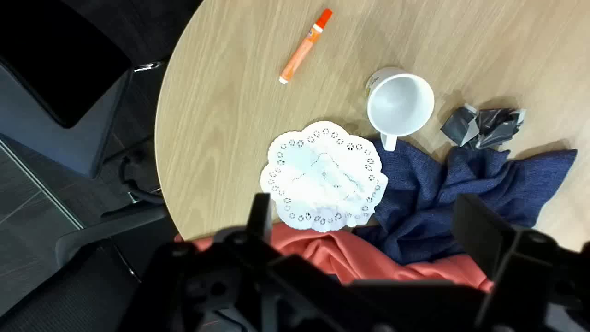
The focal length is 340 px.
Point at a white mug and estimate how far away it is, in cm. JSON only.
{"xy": [400, 103], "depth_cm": 56.1}
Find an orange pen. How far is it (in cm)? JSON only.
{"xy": [316, 29], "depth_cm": 50.7}
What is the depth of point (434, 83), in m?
0.560
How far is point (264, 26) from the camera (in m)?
0.518
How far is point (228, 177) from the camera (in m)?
0.647
